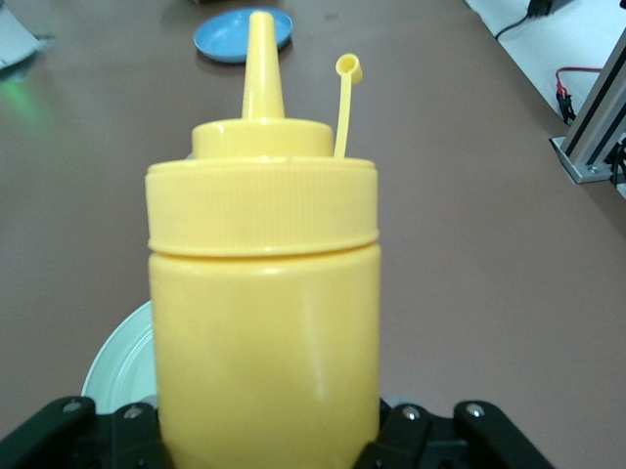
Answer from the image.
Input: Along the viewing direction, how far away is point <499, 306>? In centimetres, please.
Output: Its depth is about 38.1 centimetres.
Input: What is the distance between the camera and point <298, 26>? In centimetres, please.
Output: That's 79.8 centimetres.
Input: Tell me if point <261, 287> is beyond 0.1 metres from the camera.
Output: no
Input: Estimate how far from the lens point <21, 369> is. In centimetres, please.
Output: 38.2 centimetres from the camera.
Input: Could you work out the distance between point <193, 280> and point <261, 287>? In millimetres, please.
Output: That's roughly 15 millimetres.
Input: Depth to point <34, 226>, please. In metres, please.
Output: Approximately 0.504 metres.
